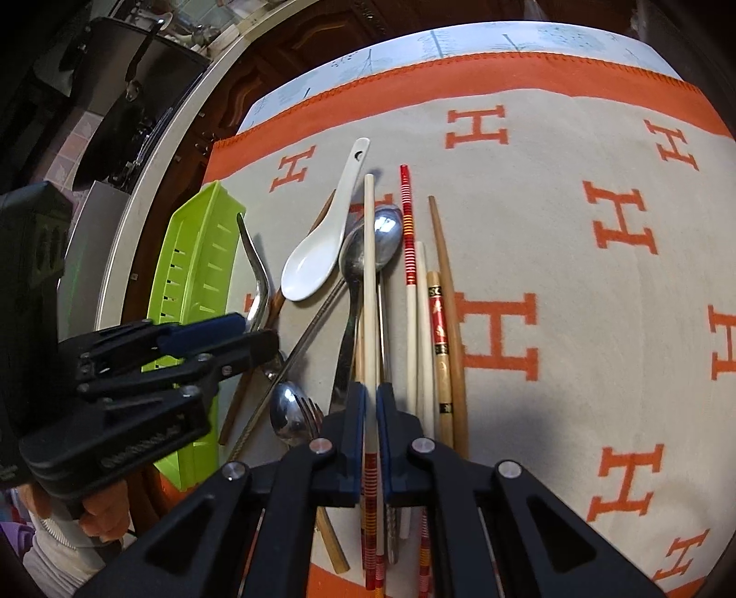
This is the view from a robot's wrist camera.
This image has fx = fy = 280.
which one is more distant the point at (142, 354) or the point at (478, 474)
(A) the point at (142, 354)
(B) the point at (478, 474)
A
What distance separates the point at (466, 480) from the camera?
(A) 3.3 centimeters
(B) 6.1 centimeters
B
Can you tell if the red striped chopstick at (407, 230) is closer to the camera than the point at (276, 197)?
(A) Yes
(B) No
A
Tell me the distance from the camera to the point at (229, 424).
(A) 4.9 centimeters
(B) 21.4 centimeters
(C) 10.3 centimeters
B
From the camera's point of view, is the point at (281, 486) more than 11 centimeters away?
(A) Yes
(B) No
B
